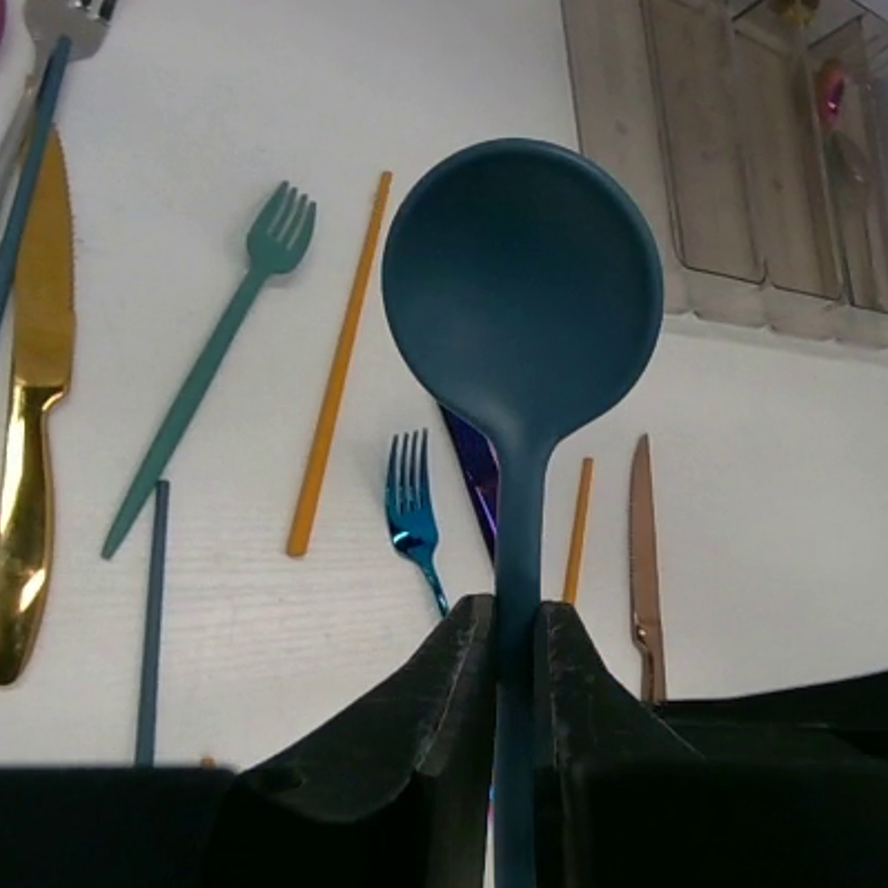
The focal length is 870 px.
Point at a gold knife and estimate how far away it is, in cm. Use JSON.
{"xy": [47, 250], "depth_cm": 30.7}
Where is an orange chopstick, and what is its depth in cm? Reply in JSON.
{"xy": [303, 517], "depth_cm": 35.4}
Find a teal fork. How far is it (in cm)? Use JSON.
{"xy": [279, 239], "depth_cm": 35.5}
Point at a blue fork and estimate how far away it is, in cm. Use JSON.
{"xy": [408, 472], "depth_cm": 39.0}
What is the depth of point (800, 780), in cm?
3.3
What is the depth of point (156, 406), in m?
0.33
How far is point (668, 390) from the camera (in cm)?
51.6
